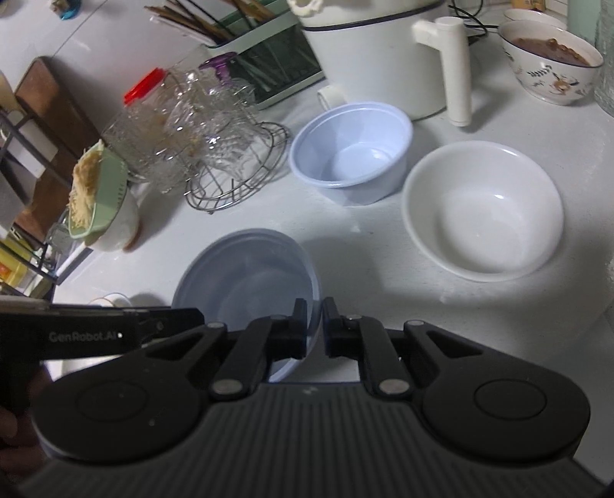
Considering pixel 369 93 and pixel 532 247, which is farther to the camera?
pixel 369 93

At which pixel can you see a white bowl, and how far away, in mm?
(483, 211), 209 mm

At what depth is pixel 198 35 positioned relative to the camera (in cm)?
32.3

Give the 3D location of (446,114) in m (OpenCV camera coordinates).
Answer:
(0.157, -0.139, 0.284)

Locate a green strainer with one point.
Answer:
(101, 192)

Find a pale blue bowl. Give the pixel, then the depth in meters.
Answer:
[351, 149], 0.310 meters

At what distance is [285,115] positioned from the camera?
0.407 metres

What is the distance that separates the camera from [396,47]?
0.712 ft

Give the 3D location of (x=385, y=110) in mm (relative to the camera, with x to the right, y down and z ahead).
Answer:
(74, -124, 260)

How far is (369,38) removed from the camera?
8.41 inches

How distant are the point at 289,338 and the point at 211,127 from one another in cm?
24.8

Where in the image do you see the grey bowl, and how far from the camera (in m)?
(245, 276), 0.195 m

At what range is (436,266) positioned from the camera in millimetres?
204

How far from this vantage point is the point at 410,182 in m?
0.196

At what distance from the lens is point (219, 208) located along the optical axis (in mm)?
342

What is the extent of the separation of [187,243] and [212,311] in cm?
17.5

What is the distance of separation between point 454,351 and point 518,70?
348mm

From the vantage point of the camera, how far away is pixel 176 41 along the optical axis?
0.385 m

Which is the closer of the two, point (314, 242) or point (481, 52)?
point (314, 242)

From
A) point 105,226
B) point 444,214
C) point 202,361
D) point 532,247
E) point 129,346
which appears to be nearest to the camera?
point 202,361

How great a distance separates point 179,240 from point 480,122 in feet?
1.294
